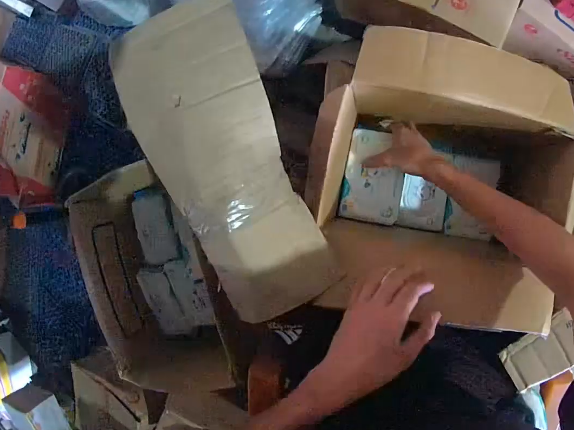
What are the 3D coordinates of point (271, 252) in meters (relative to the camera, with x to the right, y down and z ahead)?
(-0.017, 0.040, 0.359)

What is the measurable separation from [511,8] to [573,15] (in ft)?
0.437

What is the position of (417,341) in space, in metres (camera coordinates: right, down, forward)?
(0.125, 0.129, 0.298)

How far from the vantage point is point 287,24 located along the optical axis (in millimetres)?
638

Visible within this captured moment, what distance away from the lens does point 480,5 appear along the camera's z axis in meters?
0.433

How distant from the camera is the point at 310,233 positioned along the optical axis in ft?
1.245

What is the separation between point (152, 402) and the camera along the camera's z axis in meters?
0.742

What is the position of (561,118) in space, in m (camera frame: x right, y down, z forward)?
(0.368, -0.133, 0.326)

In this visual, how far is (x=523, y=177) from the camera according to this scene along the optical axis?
0.449 m

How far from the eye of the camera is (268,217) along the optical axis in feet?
1.190

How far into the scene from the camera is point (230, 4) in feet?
1.024

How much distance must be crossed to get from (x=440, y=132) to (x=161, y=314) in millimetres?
683

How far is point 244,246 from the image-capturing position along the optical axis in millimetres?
355

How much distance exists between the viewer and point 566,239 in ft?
0.903
